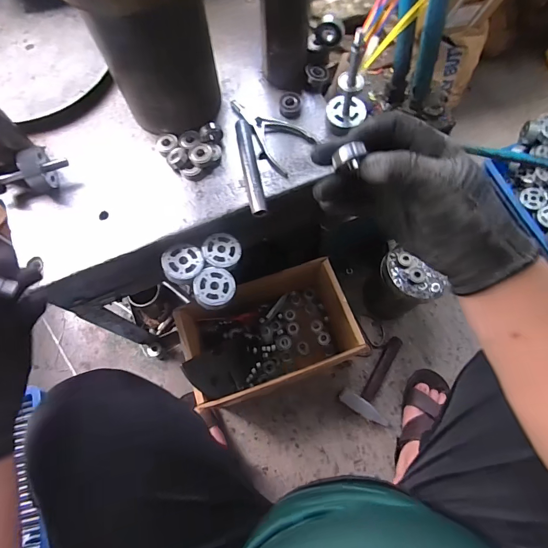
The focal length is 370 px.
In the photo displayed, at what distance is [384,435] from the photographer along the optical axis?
81.1 centimetres

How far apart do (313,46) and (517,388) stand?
50.0 cm

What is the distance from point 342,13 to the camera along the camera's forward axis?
65.7 centimetres

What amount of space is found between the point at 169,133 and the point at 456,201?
40.4 cm

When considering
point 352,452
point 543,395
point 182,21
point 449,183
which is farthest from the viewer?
point 352,452

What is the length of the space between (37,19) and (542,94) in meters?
1.250

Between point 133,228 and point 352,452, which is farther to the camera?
point 352,452

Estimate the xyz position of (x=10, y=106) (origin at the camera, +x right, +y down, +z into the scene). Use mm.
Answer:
(-371, -236, 528)

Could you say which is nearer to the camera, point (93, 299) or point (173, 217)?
point (173, 217)

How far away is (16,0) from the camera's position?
59.4 centimetres

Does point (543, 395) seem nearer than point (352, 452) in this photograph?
Yes

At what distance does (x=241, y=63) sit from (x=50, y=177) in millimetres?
320

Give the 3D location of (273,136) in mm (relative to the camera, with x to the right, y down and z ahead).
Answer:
(-1, -191, 519)

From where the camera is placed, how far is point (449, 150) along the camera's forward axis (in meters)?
0.281

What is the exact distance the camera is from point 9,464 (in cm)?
31.3

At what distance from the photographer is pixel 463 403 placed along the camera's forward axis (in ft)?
1.596

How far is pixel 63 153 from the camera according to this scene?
0.522 meters

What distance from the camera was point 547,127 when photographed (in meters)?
0.819

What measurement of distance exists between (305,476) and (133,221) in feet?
2.064

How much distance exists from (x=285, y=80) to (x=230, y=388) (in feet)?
1.765

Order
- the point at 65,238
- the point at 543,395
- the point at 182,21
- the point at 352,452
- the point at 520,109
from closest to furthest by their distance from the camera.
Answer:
the point at 543,395 → the point at 182,21 → the point at 65,238 → the point at 352,452 → the point at 520,109

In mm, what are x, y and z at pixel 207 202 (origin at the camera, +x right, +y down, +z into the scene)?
(-88, -94, 492)

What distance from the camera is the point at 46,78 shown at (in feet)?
1.778
